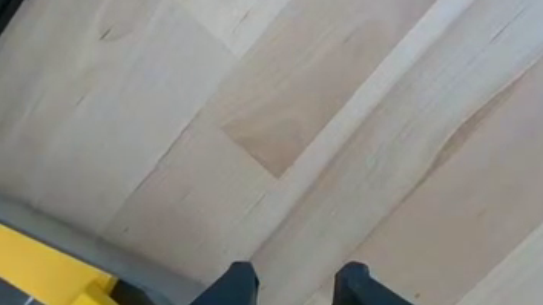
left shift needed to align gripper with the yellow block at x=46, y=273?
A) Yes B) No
A
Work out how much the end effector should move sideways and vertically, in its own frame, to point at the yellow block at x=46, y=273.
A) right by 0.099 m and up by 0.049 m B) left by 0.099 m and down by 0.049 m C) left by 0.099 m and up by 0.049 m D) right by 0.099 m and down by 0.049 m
B
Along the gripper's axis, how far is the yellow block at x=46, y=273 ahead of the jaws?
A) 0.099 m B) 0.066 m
A
